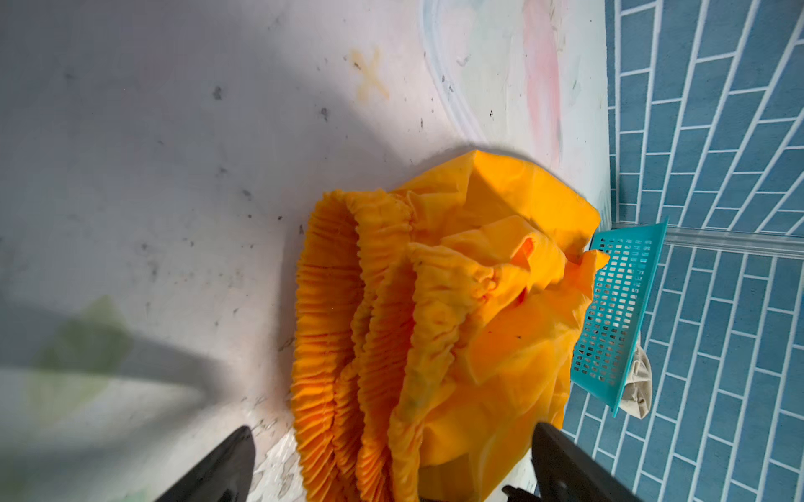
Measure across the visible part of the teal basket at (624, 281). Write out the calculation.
Actual span ~ 31.0 cm
Edges: (588, 392), (631, 227)
Apparent span = sqrt((631 - 588)**2 + (392 - 227)**2) = 171 px
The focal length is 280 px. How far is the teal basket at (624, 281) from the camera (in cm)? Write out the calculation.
Depth = focal length * actual span / apparent span = 280 * 31.0 / 171 = 50.8 cm
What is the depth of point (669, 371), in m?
0.677
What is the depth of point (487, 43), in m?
0.181
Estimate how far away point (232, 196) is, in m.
0.093
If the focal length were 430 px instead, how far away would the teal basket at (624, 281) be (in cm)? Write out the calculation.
Depth = focal length * actual span / apparent span = 430 * 31.0 / 171 = 78.0 cm
